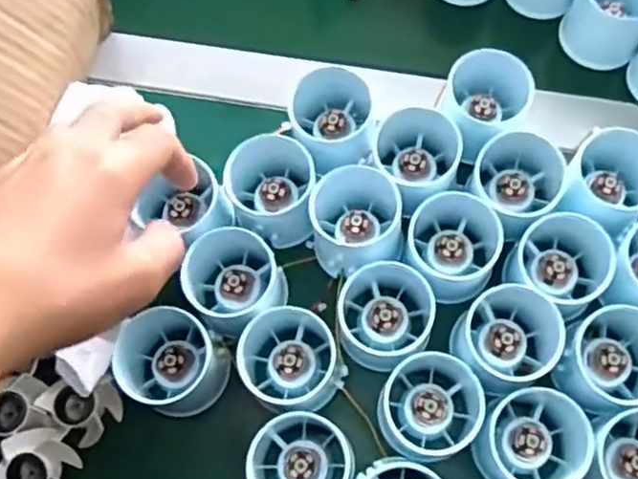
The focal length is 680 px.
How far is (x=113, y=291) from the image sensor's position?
0.906 ft

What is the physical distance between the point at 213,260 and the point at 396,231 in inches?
4.43

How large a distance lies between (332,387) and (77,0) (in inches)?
11.17

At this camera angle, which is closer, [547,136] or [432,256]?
[432,256]

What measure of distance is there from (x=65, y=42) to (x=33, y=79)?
35 millimetres

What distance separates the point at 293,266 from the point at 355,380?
3.12 inches

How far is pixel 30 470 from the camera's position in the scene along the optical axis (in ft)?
1.252

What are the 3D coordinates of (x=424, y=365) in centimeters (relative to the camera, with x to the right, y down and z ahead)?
(6.1, 7.3, 39.0)

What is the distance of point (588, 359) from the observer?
0.376 meters

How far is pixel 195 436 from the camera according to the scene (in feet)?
1.379

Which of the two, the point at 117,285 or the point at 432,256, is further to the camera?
the point at 432,256

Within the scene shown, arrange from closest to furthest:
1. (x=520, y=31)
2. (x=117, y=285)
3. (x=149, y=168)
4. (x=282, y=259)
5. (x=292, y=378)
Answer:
(x=117, y=285)
(x=149, y=168)
(x=292, y=378)
(x=282, y=259)
(x=520, y=31)

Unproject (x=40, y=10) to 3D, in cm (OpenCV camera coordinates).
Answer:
(-16.4, -13.5, 41.1)

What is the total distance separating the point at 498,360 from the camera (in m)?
0.375

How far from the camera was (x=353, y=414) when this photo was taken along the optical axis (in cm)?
39.6

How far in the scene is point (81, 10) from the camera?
0.436 metres

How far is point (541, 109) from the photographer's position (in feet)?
1.515

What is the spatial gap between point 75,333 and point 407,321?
0.616 ft

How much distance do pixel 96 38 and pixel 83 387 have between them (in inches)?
9.37

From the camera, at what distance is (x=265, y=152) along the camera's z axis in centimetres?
42.3

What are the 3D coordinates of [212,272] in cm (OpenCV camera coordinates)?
(-6.4, 2.0, 41.6)

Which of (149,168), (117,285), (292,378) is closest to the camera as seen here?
(117,285)

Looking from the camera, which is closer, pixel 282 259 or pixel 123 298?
pixel 123 298
